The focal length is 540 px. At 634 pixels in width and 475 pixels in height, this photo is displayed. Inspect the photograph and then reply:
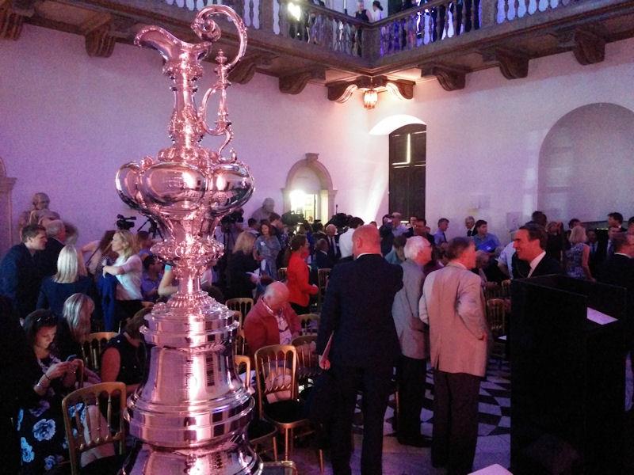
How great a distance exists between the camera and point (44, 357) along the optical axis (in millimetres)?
3320

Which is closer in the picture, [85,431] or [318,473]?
[85,431]

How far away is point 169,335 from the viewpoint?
0.86m

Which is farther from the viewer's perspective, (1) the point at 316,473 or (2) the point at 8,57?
(2) the point at 8,57

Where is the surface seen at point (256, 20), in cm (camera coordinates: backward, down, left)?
(-1049, -424, 119)

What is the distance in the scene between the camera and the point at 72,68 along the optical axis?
355 inches

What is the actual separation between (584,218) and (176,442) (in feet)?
38.8

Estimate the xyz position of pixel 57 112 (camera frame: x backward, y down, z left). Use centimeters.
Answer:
(-886, -207, 429)

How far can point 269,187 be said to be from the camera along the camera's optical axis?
11797 millimetres

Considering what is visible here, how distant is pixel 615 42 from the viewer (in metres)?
9.55

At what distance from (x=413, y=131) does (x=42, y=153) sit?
8661 millimetres

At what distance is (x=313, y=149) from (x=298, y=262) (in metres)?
7.06

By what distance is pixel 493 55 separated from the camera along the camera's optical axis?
9.97 m

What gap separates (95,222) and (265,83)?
4743mm

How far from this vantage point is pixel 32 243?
16.4ft

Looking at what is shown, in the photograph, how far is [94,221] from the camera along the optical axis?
9.34 meters

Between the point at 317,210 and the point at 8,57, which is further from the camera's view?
the point at 317,210

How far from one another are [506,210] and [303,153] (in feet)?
15.3

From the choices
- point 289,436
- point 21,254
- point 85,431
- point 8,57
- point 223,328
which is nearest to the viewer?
point 223,328

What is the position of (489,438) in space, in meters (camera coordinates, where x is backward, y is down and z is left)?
(-4.38, 1.64, -1.41)

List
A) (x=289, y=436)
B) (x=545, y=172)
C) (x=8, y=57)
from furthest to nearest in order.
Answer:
(x=545, y=172) > (x=8, y=57) > (x=289, y=436)

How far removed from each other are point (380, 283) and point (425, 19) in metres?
9.45

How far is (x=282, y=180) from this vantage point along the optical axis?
12.1 meters
